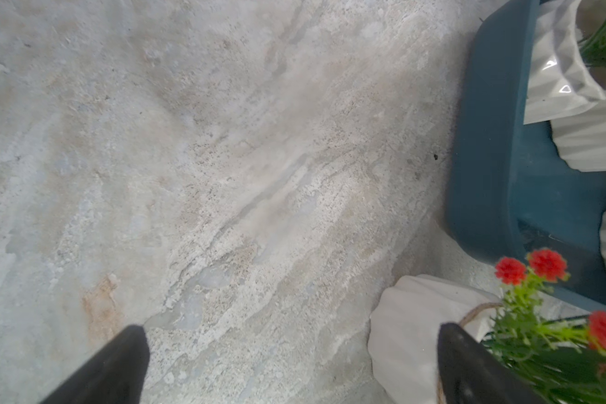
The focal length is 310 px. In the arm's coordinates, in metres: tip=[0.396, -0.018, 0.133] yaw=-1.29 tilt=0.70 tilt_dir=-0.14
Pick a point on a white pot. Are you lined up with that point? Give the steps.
White pot: at (426, 301)
Where the gripper would land if lowered straight down: (234, 271)
Offset right in the image ≈ 0.120 m
Offset up in the image ≈ -0.018 m
Image right, in the arm's axes = (cos(yaw), sin(yaw)) = (cos(-1.29), sin(-1.29)) = (0.277, -0.961)
Image up, in the arm's axes = (-sin(yaw), cos(yaw)) = (0.961, 0.277)
Move = offset right × image right + offset up × image up = 0.120 × (0.277, -0.961) + (-0.018) × (0.961, 0.277) = (0.016, -0.120) m
New position = tip + move = (0.396, -0.018) + (0.016, -0.120) = (0.412, -0.138) m
Length of the move = √(0.016² + (-0.120)²) = 0.121 m
Lined up (within 0.02 m)? 0.121 ≥ 0.02, so no
